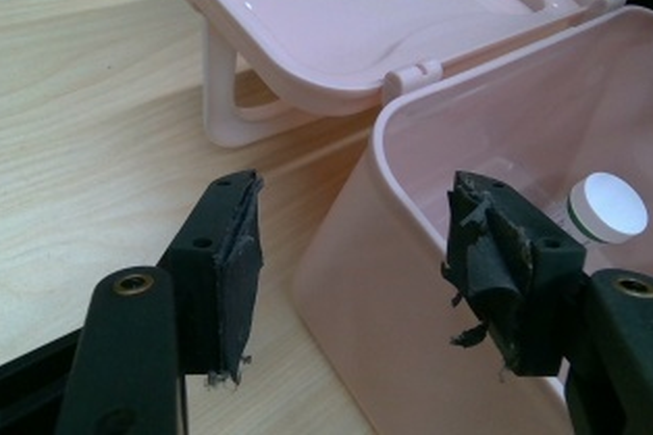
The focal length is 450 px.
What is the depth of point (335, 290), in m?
0.183
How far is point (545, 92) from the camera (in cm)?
25.3
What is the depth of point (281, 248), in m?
0.244
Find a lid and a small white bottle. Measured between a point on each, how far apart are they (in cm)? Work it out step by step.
Lid: pixel (337, 9), depth ~ 22.8 cm
Small white bottle: pixel (602, 215), depth ~ 24.8 cm
Offset in the image plane ~ 18.1 cm
Depth offset = 24.8 - 22.8 = 2.0 cm
Straight-line distance = sqrt(offset in the image plane**2 + depth offset**2) = sqrt(18.1**2 + 2.0**2) = 18.2 cm
